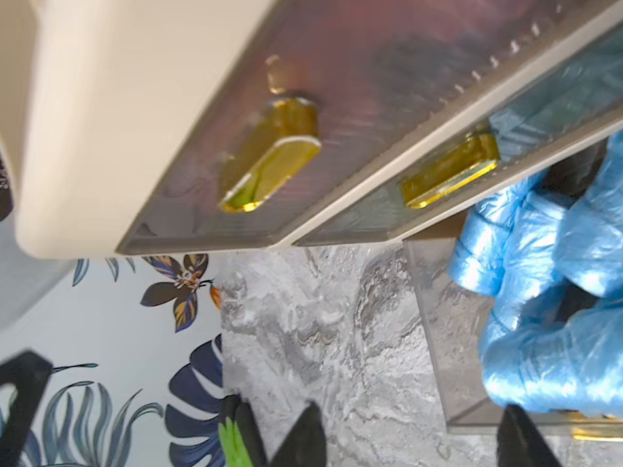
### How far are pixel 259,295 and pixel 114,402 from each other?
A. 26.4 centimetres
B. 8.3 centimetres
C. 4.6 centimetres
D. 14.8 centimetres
A

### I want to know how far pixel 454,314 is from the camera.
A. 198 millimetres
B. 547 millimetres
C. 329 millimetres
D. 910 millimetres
C

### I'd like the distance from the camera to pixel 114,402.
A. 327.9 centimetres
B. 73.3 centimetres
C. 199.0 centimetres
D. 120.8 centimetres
B

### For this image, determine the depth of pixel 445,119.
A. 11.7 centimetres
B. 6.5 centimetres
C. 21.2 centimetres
A

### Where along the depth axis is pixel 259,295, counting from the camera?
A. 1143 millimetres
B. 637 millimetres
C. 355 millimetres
B

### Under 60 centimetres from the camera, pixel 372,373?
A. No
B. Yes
B

